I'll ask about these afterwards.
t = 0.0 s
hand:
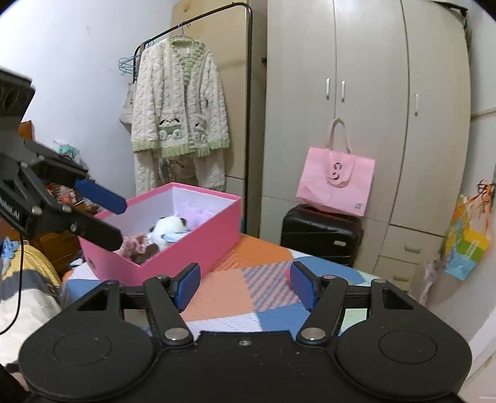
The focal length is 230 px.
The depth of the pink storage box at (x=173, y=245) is 32 centimetres.
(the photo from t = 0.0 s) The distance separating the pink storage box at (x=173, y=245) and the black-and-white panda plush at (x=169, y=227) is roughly 14 centimetres.
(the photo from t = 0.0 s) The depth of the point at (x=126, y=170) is 155 centimetres.
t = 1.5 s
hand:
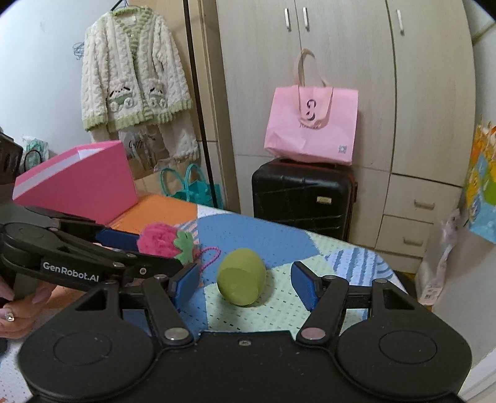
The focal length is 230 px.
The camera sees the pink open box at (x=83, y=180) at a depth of 26 centimetres.
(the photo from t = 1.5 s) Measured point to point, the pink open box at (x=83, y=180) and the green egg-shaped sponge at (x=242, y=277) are 26 centimetres apart.
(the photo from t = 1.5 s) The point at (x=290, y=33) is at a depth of 66 centimetres.
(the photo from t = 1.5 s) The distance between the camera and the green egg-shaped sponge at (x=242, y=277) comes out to 17 centimetres.
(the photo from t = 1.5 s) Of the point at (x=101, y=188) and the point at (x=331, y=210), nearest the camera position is the point at (x=101, y=188).
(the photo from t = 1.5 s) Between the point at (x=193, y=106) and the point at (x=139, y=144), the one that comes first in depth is the point at (x=193, y=106).
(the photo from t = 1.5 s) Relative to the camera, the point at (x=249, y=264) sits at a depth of 17 centimetres.
